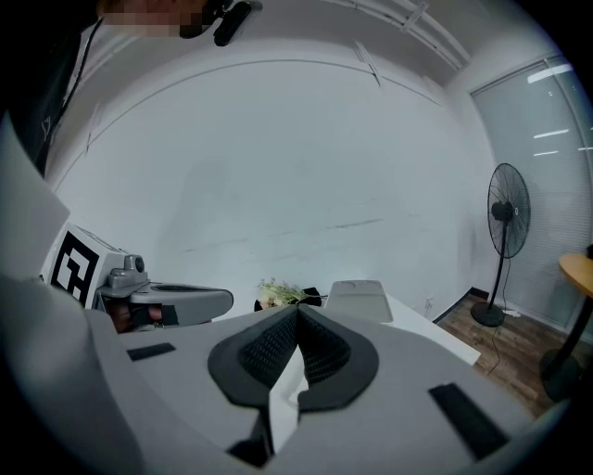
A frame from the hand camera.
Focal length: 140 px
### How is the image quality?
Slightly soft, with strong fisheye distortion

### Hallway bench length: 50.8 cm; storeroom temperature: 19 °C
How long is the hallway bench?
The hallway bench is 50.8 cm long.

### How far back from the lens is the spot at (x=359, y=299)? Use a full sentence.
The estimated depth of the spot at (x=359, y=299) from the camera is 431 mm.

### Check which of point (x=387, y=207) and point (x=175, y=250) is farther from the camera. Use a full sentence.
Of point (x=387, y=207) and point (x=175, y=250), the one sitting further away is point (x=387, y=207).

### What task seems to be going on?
Possibly handling flowers with grippers

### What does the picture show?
A fisheye view over a gripper shows a white table with a bunch of flowers and a pale container, another gripper device on the left, and a standing fan by a window on the right.

